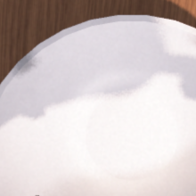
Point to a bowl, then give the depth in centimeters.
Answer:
[132, 150], 19.4 centimeters

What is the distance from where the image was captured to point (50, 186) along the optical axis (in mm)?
191

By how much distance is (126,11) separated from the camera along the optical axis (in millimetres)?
176

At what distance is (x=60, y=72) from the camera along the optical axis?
0.168 metres

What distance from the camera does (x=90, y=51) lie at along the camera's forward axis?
0.527 ft
